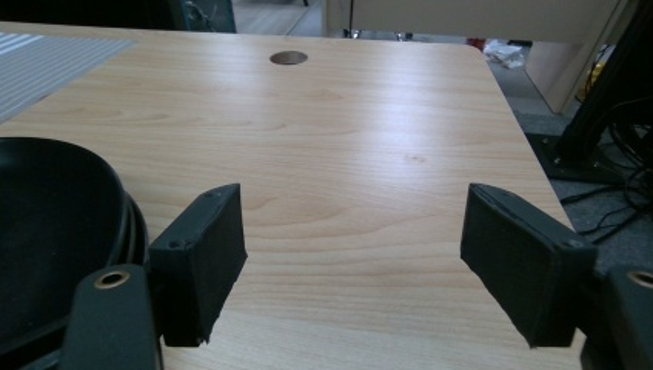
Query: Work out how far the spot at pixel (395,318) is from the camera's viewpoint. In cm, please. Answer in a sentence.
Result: Seen from the camera, the spot at pixel (395,318) lies at a depth of 17.0 cm.
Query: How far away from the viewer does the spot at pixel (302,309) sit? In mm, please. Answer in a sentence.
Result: The spot at pixel (302,309) is at a depth of 174 mm.
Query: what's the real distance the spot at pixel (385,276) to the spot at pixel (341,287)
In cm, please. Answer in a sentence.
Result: As the crow flies, the spot at pixel (385,276) to the spot at pixel (341,287) is 2.6 cm.
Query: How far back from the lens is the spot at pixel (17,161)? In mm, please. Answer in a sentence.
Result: The spot at pixel (17,161) lies at roughly 204 mm from the camera.
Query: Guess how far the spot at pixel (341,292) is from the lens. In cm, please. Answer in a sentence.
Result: From where the picture was taken, the spot at pixel (341,292) is about 18.1 cm away.
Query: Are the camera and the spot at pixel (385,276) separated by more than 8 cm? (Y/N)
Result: Y
